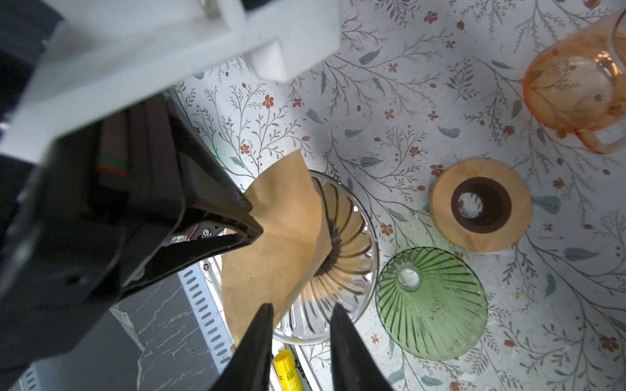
TCP lateral offset to the brown paper coffee filter at column 268, row 270 = left: 2 centimetres
